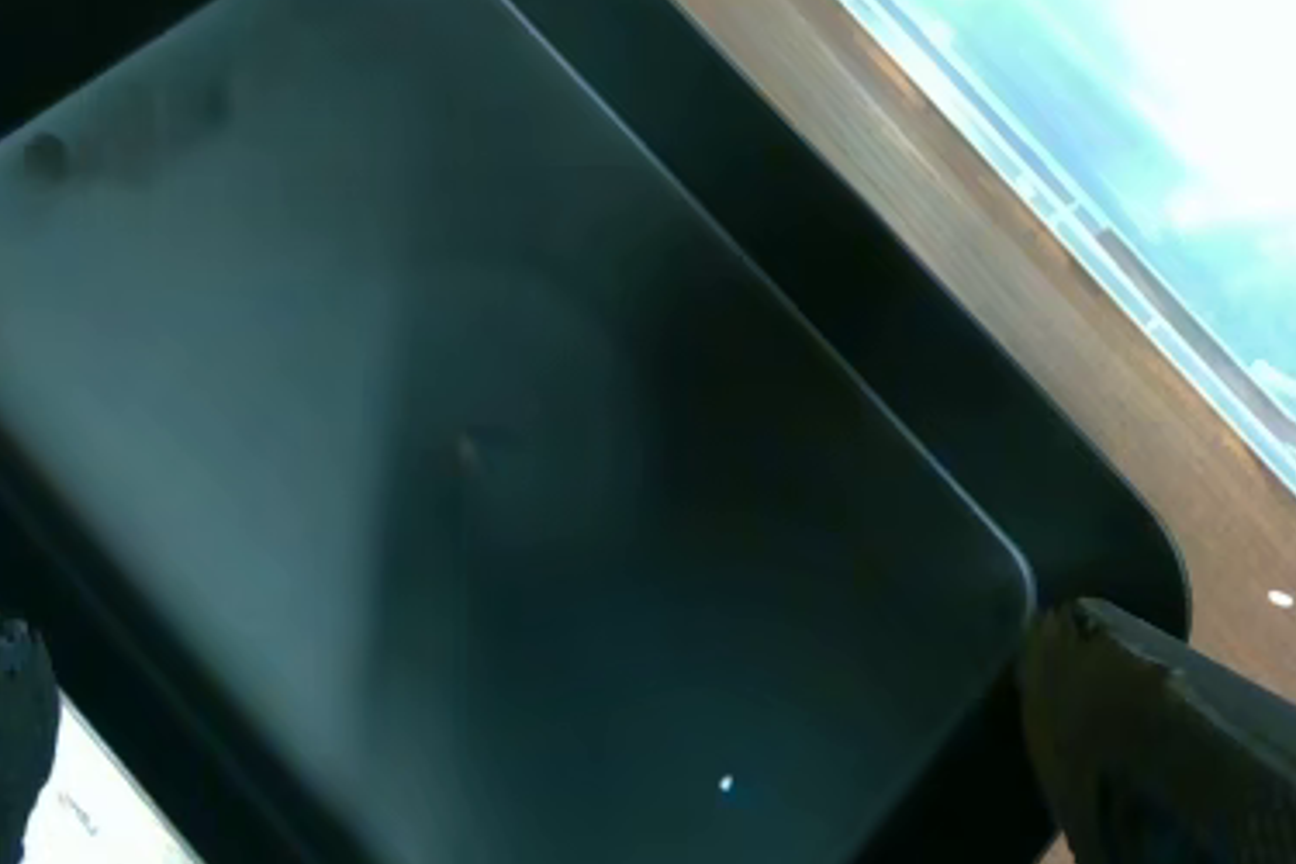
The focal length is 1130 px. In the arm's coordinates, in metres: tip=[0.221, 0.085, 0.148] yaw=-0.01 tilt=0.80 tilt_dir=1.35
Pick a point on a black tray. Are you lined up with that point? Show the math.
Black tray: at (451, 478)
Spot straight below the gripper: (363, 649)
Error right in the image ≈ 0.017 m
Error up in the image ≈ 0.036 m
Image right, in the arm's axes = (cos(yaw), sin(yaw)) = (cos(-0.01), sin(-0.01)) = (1.000, -0.010)
Image up, in the arm's axes = (-sin(yaw), cos(yaw)) = (0.010, 1.000)
Move = error right × image right + error up × image up = 0.017 × (1.000, -0.010) + 0.036 × (0.010, 1.000) = (0.017, 0.036) m
Target = tip + move = (0.221, 0.085) + (0.017, 0.036) = (0.238, 0.121) m
Distance to move = √(0.017² + 0.036²) = 0.040 m
Lined up (within 0.02 m)? 0.040 ≥ 0.02, so no
